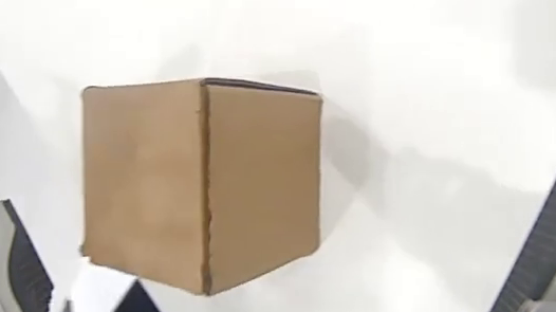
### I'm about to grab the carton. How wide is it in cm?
Just about 11.0 cm.

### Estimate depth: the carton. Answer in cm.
18.6 cm, roughly.

